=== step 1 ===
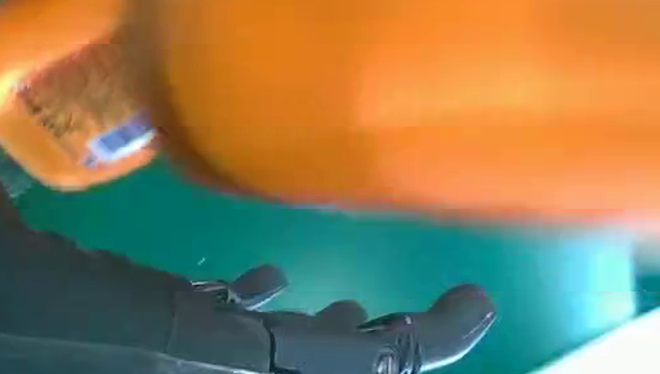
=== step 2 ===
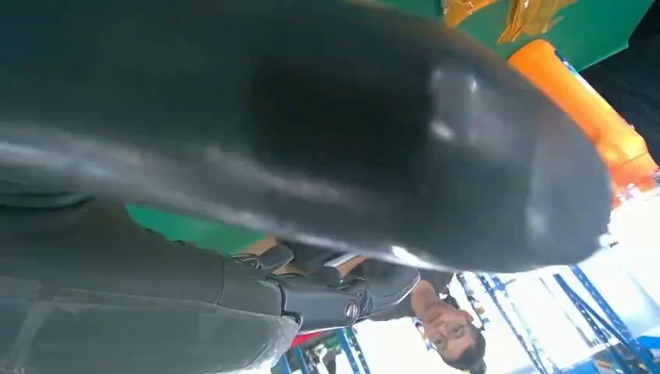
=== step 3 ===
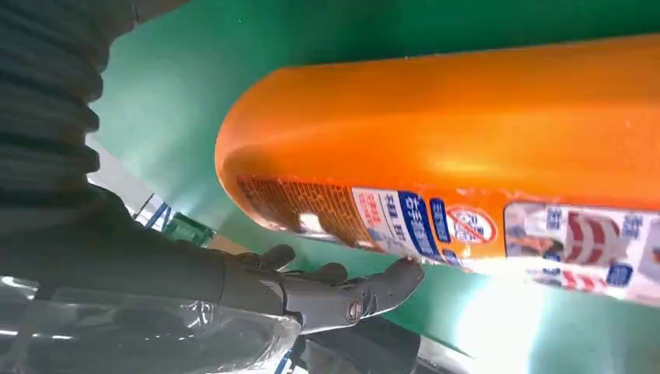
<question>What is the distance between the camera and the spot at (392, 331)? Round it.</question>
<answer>63 cm</answer>
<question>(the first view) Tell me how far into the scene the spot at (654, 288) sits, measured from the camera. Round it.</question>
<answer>59 cm</answer>
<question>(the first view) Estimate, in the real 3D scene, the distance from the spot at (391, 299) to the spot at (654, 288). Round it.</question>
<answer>32 cm</answer>
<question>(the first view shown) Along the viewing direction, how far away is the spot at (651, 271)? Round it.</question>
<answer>57 cm</answer>
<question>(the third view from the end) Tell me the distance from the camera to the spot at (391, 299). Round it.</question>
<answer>47 cm</answer>
